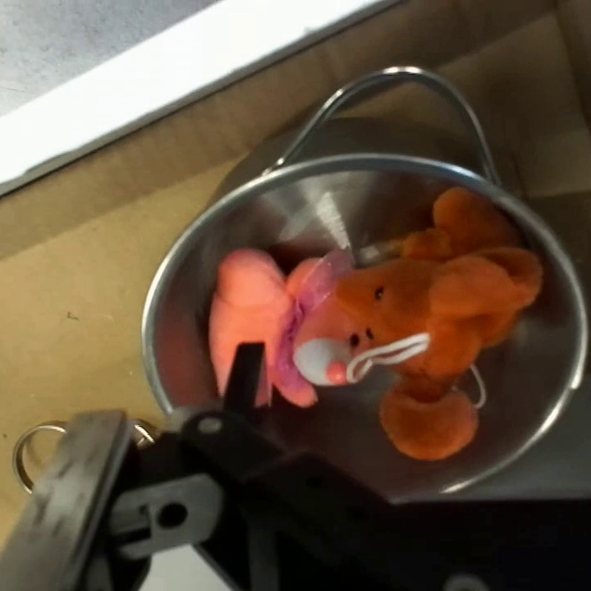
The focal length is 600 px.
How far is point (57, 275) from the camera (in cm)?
21.7
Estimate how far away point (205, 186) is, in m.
0.199
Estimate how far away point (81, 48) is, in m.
0.647
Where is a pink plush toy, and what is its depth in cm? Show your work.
Position in the image: (273, 309)
Endpoints: (209, 326), (354, 329)
Size in pixels = √((354 - 209)² + (329 - 326)²) = 145 px
Actual size ≈ 4.6 cm
Distance from the camera = focal length · actual size / size in pixels = 600 · 4.6 / 145 = 19.0 cm
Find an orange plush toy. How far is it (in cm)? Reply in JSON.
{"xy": [434, 302], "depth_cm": 15.8}
